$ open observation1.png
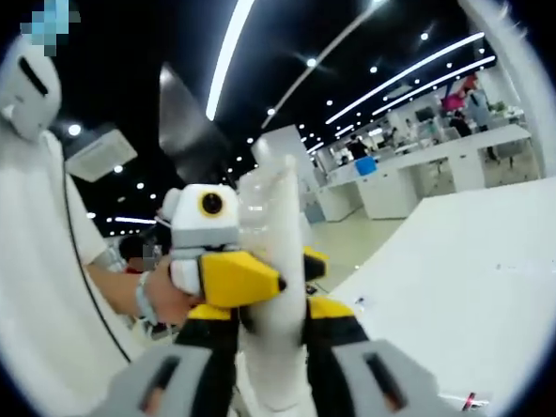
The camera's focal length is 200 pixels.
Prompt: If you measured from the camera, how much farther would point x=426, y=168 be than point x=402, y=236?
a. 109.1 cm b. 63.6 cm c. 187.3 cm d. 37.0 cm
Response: c

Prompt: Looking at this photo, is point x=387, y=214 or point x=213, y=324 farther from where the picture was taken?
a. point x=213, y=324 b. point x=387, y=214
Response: b

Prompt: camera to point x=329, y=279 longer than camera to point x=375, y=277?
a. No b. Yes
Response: b

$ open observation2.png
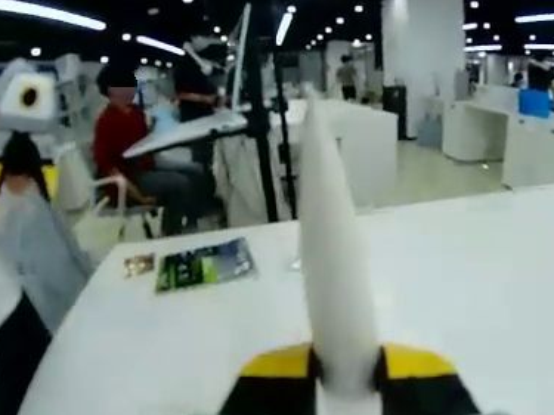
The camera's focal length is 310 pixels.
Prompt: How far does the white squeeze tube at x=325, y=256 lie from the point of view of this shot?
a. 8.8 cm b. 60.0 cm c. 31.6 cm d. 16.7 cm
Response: a

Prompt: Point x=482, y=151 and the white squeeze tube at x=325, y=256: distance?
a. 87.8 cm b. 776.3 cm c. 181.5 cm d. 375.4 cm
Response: d

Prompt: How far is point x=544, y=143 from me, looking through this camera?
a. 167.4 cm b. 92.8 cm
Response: a

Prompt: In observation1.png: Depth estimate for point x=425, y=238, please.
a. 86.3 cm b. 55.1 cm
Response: b

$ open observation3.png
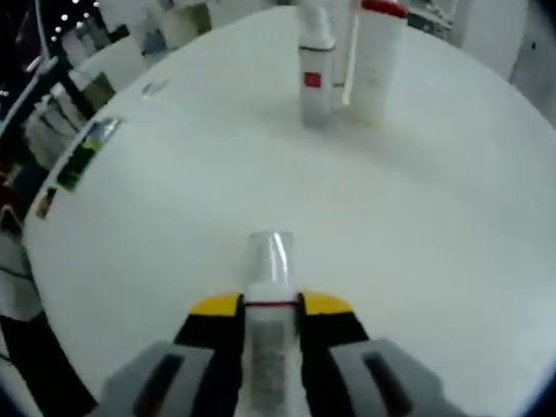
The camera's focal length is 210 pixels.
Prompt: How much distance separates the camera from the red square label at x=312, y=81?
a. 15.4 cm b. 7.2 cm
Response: a

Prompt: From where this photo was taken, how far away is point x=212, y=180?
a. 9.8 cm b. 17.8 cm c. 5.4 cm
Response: b

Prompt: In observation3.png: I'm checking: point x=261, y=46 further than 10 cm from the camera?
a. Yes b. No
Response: a

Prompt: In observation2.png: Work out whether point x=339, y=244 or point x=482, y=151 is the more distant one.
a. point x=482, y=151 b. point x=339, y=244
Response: a

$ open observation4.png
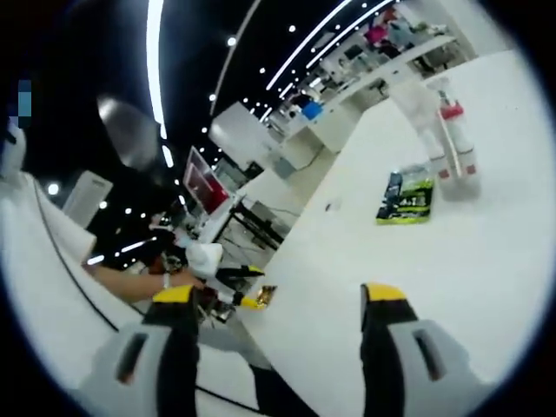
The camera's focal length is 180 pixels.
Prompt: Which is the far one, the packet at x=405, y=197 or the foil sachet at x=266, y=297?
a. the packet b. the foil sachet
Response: b

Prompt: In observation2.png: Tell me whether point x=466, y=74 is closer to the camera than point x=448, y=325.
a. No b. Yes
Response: a

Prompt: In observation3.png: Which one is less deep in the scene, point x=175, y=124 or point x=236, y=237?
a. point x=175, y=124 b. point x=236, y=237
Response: b

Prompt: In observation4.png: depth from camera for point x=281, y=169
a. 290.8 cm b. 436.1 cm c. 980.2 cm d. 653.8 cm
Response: b

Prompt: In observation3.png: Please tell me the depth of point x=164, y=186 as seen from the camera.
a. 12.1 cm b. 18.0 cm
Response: b

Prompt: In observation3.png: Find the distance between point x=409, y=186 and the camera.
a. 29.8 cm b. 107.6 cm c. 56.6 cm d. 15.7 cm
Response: d

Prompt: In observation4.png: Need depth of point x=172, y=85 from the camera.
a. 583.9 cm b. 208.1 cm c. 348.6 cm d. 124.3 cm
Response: b

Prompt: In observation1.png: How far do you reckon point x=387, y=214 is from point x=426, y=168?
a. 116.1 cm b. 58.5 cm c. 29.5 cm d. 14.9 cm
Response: a

